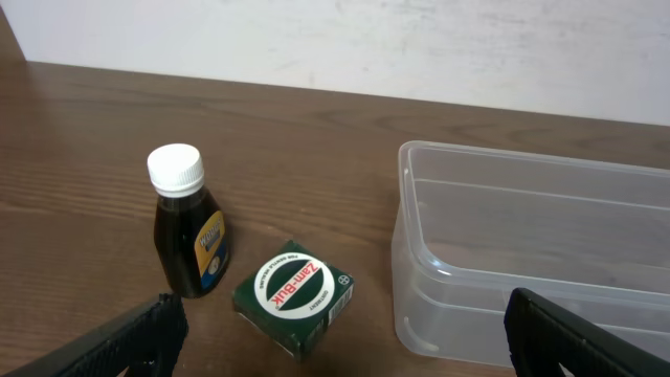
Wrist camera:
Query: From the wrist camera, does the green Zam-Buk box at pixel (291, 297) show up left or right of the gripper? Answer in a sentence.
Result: The lateral correction needed for the green Zam-Buk box at pixel (291, 297) is to the left.
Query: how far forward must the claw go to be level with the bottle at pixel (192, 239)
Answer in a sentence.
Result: The fingertips would come level with the bottle at pixel (192, 239) after a forward move of 112 mm.
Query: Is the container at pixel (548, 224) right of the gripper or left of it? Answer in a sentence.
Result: To reach the container at pixel (548, 224), the hand has to go right.
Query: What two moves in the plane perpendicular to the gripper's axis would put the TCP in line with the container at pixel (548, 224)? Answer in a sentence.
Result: The sideways and vertical offset from the gripper's axis to the container at pixel (548, 224) is 196 mm to the right and 96 mm down.
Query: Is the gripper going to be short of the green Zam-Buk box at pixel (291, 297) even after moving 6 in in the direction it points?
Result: no
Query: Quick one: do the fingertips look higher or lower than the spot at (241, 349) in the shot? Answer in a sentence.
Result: In the shot, the fingertips appear higher than the spot at (241, 349).
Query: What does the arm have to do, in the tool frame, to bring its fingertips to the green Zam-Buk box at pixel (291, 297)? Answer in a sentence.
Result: In the gripper's frame, the offset from the fingertips to the green Zam-Buk box at pixel (291, 297) is 31 mm to the left, 96 mm down and 104 mm forward.
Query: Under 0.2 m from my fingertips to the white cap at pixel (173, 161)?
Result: yes
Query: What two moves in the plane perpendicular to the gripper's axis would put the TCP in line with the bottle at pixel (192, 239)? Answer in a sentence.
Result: To line the gripper up with the bottle at pixel (192, 239) in its own frame, it should move 94 mm to the left and 54 mm down.
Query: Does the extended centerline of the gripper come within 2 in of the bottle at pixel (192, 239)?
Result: no
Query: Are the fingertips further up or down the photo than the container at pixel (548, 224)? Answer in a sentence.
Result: The fingertips are further down in the photo.
